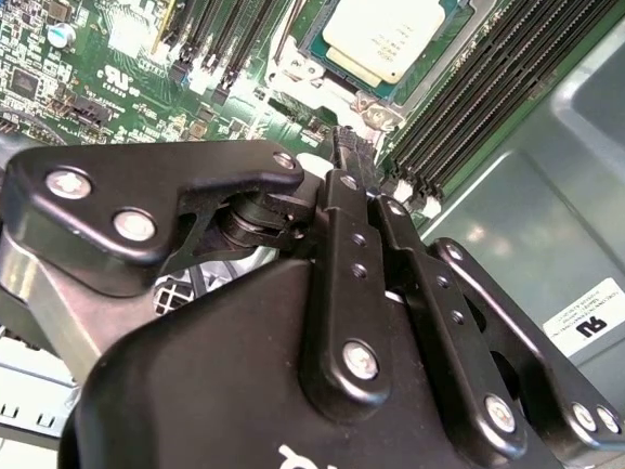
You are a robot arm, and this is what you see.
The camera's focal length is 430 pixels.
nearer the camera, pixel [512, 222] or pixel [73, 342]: pixel [73, 342]
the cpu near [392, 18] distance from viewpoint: 7.3 inches
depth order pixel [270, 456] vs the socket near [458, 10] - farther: the socket near [458, 10]
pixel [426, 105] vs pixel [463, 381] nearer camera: pixel [463, 381]
